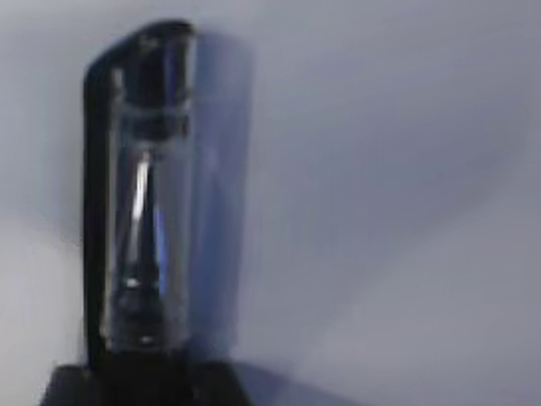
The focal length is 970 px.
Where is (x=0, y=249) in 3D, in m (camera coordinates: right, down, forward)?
(-0.034, 0.006, 0.119)

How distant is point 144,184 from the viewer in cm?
10.9

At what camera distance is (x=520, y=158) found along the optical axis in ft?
0.360

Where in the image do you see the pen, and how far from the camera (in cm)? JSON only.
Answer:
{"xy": [148, 249], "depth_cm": 11.0}

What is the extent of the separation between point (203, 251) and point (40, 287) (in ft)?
0.071

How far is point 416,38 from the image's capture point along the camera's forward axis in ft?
0.351

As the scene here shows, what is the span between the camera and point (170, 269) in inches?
4.37

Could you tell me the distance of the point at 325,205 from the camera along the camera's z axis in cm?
11.4

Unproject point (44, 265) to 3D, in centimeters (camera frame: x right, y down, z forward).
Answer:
(-2.8, 0.8, 11.9)

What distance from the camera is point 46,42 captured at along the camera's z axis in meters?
0.111

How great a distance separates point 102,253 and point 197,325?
15 millimetres

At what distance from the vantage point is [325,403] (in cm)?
12.1

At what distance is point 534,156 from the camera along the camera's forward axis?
11.0 cm

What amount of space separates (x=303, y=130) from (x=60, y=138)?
0.094 ft
